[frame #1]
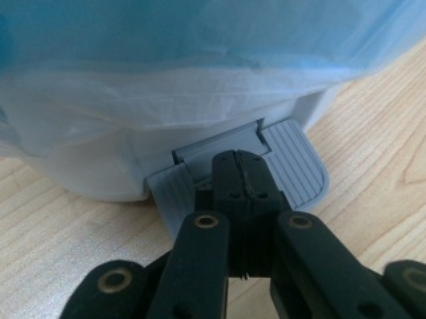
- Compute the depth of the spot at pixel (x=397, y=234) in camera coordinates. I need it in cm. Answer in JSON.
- {"result_cm": 13.1}
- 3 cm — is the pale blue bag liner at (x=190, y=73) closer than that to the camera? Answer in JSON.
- {"result": false}
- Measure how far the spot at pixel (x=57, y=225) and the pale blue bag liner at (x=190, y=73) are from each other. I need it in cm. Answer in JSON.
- {"result_cm": 11.2}
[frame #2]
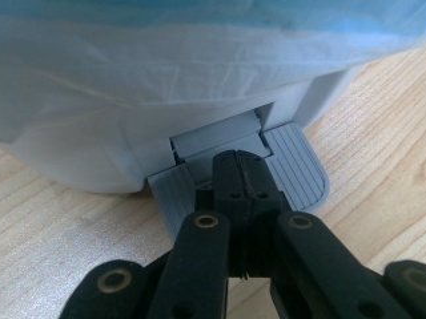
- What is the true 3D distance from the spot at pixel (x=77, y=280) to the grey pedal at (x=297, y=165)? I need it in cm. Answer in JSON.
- {"result_cm": 9.3}
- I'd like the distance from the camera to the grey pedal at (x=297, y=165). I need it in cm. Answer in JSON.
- {"result_cm": 10.3}
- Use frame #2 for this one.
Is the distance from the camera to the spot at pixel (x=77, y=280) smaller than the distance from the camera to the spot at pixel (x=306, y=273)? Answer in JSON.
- {"result": false}
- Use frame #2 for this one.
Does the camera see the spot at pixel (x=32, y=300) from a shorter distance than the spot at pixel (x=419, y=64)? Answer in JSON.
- {"result": true}
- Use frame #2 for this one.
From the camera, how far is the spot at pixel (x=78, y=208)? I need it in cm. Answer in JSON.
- {"result_cm": 12.0}
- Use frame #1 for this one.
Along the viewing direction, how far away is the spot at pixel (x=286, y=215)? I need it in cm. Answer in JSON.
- {"result_cm": 7.3}
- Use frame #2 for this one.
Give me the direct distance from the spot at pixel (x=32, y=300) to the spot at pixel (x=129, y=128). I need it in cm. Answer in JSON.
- {"result_cm": 8.1}
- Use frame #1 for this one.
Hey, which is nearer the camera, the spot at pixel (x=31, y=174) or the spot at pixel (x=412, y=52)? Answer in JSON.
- {"result": "spot at pixel (x=31, y=174)"}
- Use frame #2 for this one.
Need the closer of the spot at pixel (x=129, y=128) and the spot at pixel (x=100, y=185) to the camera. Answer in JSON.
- {"result": "spot at pixel (x=129, y=128)"}
